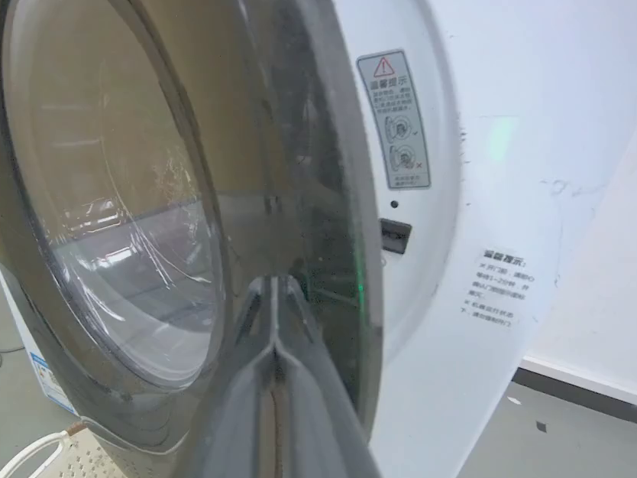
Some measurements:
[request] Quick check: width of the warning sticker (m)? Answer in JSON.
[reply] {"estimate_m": 0.025}
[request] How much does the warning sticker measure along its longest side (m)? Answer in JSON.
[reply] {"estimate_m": 0.082}
